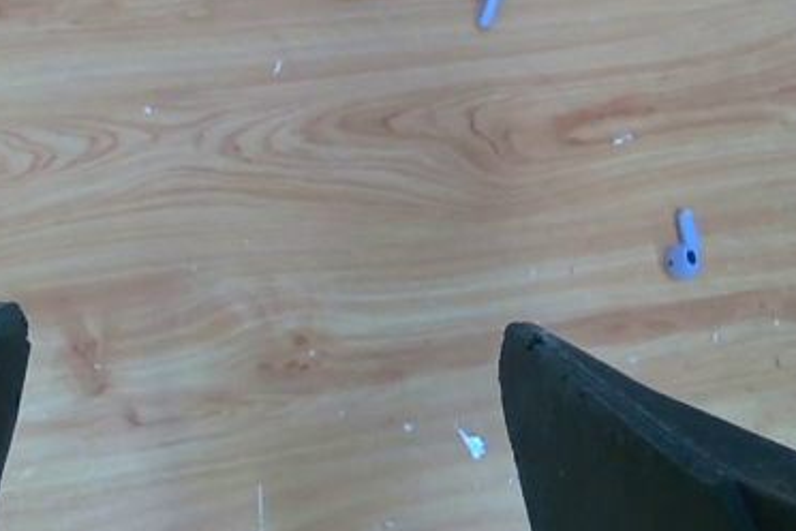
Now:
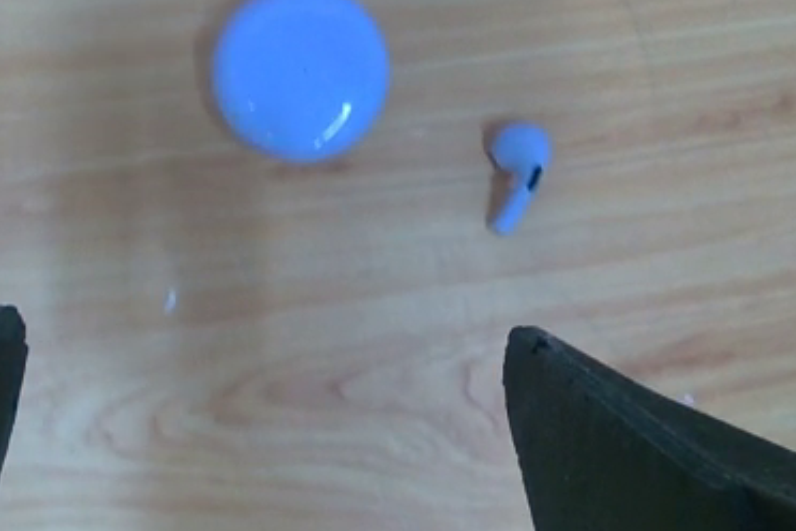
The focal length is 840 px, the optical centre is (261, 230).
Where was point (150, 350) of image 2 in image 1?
[265, 96]
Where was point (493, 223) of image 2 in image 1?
[479, 22]
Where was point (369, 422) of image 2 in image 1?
[409, 144]
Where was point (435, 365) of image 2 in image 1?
[450, 109]
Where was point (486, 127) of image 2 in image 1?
out of view
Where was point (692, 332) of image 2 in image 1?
[623, 93]
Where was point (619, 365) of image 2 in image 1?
[576, 112]
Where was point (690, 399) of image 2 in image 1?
[629, 136]
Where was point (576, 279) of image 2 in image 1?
[538, 59]
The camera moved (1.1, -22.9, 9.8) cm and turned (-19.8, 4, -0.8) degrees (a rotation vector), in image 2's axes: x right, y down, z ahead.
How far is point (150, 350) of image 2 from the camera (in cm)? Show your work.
Same point in image 1: (265, 96)
Lens distortion: small
With the camera's turn undone = (265, 96) rotated by (19.8, -4, 0.8) degrees = (207, -234)
Shift in y = -234 - 350 = -584 px
Pixels from centre = -234 - 230 = -464 px
Depth = (focal length × move down - pixels from centre × move ahead) / shift = (840 × (-22.9) - (-464) × 9.8) / (-584) = (-19236 - (-4547.2)) / (-584) = -14688.8 / (-584) = 25.2 cm
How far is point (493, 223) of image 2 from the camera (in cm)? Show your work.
Same point in image 1: (479, 22)
Lens distortion: small
With the camera's turn undone = (479, 22) rotated by (19.8, -4, 0.8) degrees = (453, -320)
Shift in y = -320 - 223 = -543 px
Pixels from centre = -320 - 230 = -550 px
Depth = (focal length × move down - pixels from centre × move ahead) / shift = (840 × (-22.9) - (-550) × 9.8) / (-543) = (-19236 - (-5390)) / (-543) = -13846 / (-543) = 25.5 cm
